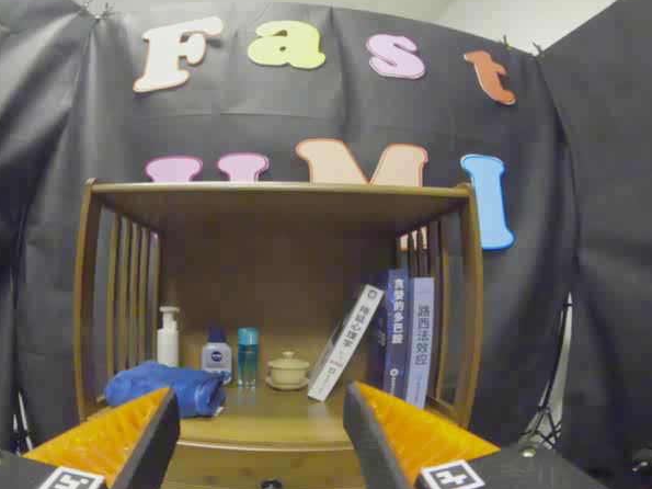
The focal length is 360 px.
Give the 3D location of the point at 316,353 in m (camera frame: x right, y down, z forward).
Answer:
(-0.015, 0.269, 0.746)

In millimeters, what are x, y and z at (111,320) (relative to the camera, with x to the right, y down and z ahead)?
(-337, 140, 486)

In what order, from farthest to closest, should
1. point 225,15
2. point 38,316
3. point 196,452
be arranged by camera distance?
point 225,15 → point 38,316 → point 196,452

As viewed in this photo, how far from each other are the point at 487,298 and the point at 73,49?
5.133ft

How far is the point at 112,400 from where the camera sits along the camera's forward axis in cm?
41.2

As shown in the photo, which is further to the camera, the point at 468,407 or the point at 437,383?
the point at 437,383

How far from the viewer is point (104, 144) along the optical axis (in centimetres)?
80.4

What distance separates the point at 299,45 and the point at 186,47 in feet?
1.198

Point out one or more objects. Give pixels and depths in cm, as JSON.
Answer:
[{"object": "small dark-capped bottle", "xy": [216, 355], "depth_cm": 65.2}, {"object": "white pump bottle", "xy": [169, 337], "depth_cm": 62.5}, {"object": "small cream lidded cup", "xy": [287, 370], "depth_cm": 63.4}]

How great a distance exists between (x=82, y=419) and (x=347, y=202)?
525mm

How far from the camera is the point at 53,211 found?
0.694 metres

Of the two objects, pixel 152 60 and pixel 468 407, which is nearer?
pixel 468 407

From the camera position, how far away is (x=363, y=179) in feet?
2.931

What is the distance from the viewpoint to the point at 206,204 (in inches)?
20.51

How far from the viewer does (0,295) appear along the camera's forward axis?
1.883 feet

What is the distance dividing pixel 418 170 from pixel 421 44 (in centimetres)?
65.7

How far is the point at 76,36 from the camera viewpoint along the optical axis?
806 millimetres

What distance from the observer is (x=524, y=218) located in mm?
997
